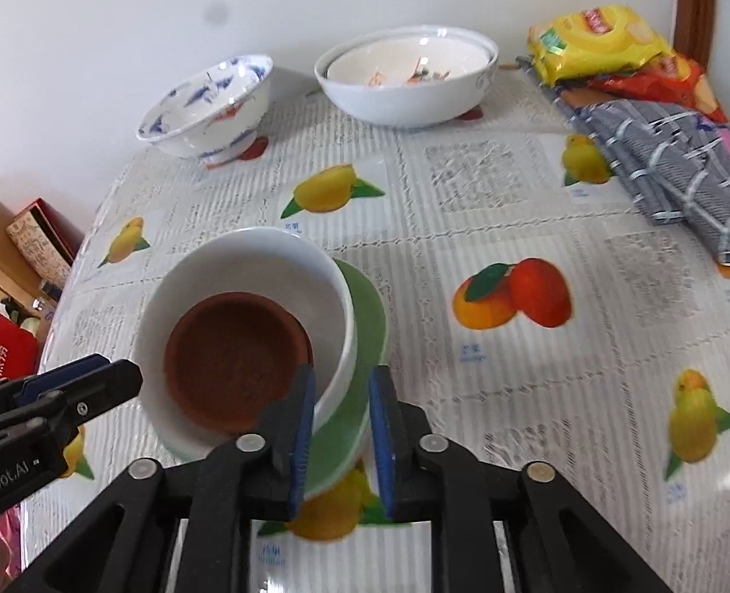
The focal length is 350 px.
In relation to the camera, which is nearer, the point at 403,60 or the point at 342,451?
the point at 342,451

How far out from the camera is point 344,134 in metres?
0.351

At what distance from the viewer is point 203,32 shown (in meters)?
0.340

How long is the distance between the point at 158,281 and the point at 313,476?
0.790ft

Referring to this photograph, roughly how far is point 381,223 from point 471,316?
0.105 m

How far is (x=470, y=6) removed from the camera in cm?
33.7

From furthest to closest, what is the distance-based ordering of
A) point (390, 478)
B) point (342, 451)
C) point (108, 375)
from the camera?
point (342, 451) → point (108, 375) → point (390, 478)

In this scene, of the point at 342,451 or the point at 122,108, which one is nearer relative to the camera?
the point at 342,451

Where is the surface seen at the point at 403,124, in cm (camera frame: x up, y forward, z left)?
(16.6, 31.2, -3.9)

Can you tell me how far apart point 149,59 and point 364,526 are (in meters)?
0.588

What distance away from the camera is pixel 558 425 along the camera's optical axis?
174 millimetres

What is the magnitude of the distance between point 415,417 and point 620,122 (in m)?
0.314

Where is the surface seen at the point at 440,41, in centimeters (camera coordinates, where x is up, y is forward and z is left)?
(31.0, 34.4, -9.9)

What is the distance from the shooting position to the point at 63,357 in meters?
0.271

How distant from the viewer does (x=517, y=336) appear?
0.681 feet

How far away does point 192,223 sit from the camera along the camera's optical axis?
0.325 m

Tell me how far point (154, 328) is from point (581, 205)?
12.51 inches

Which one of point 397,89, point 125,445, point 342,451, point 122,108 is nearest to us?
point 342,451

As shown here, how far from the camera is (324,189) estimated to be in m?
0.299

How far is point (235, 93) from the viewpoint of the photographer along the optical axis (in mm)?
395

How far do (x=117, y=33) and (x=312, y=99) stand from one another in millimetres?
319

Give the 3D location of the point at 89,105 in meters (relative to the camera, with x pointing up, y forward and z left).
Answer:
(0.311, 0.379, 0.443)

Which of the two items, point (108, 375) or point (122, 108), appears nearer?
point (108, 375)
